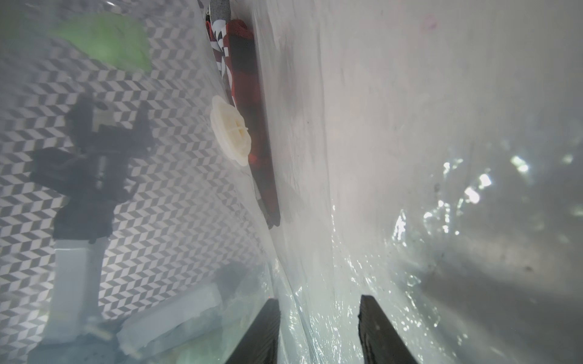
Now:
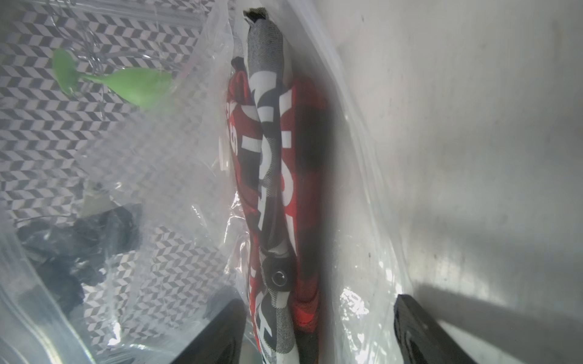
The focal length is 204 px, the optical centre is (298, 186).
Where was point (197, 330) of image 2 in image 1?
[211, 302]
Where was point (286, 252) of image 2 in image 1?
moved
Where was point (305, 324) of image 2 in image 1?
moved
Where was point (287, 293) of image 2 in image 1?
moved
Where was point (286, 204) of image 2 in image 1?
moved
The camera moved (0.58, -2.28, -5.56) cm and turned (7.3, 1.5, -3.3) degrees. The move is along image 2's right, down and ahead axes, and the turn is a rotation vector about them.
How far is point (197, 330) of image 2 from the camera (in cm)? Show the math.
Match in image 1: (211, 302)
Lens distortion: small, but non-square pixels can throw off triangulation
Depth by eye ≈ 66.4 cm
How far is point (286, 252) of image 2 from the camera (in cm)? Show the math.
Match in image 1: it moved, so can't triangulate
Depth by eye ≈ 14.8 cm
